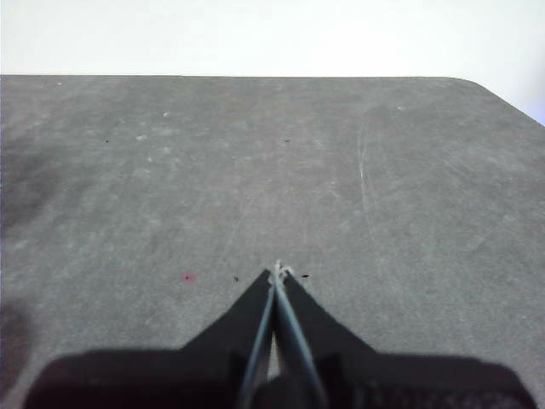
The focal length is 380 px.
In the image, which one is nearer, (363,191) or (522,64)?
(363,191)

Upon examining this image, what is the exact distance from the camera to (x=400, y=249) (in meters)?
0.327

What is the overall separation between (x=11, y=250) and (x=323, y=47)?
58.1 centimetres

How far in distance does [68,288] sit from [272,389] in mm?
247

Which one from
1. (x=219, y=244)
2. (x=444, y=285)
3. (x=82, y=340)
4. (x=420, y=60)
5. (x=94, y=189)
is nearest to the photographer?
(x=82, y=340)

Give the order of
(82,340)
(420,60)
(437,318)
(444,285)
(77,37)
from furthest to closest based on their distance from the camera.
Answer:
(420,60) → (77,37) → (444,285) → (437,318) → (82,340)

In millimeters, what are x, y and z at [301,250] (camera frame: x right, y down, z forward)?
(19, 40, 324)

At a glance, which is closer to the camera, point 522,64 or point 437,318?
point 437,318

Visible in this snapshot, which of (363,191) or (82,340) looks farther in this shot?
(363,191)

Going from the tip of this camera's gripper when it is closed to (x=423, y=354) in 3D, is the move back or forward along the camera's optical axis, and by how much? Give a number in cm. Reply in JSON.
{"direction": "forward", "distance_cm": 11.1}

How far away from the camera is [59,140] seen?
19.06 inches

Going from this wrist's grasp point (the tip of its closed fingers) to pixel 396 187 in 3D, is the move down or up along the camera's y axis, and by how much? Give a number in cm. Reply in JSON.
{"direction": "up", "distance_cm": 4.2}

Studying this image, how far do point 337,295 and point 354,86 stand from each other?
1.653ft

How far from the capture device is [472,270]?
1.010ft

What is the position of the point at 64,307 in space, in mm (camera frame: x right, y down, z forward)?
(-149, 72, 268)

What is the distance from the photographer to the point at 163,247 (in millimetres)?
322

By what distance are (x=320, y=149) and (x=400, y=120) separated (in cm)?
16.1

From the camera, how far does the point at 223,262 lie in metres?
0.309

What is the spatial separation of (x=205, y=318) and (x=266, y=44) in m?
0.559

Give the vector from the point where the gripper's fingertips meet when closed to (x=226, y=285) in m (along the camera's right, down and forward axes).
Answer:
(-0.040, 0.036, 0.155)

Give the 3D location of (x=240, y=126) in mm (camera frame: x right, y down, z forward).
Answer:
(-54, -107, 533)

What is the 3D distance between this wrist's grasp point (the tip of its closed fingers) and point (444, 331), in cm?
17.8

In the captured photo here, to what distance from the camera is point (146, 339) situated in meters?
0.249

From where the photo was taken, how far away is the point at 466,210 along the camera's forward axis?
0.376 metres

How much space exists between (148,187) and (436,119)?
0.418m

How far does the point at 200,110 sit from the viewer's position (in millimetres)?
578

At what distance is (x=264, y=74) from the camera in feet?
2.361
